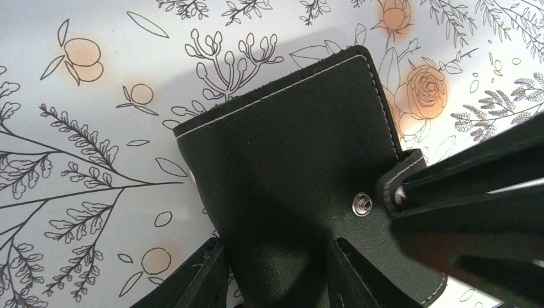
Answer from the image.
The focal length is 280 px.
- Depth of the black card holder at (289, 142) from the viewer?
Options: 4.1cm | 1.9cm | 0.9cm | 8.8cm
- 8.8cm
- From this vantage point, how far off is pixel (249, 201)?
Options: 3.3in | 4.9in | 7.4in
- 3.3in
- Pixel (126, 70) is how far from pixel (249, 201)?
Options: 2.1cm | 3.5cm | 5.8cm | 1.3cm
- 5.8cm
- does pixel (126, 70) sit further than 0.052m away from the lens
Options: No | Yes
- Yes
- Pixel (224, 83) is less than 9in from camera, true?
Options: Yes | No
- Yes
